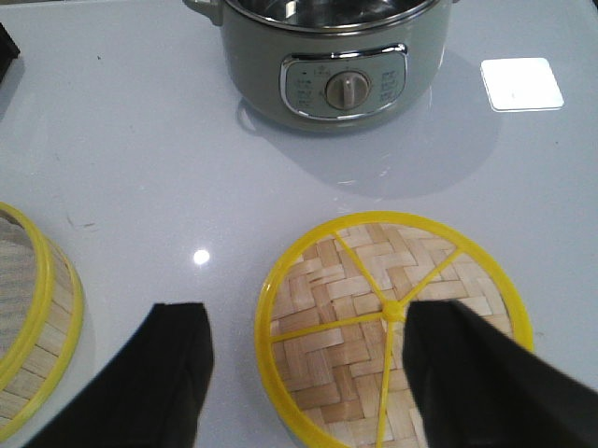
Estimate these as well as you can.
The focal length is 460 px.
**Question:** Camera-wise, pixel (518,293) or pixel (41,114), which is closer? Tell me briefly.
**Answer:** It's pixel (518,293).

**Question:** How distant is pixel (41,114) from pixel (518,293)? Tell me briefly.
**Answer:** 55.6 cm

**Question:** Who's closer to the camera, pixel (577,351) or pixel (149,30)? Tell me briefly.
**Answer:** Pixel (577,351) is in front.

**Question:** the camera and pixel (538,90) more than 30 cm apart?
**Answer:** yes

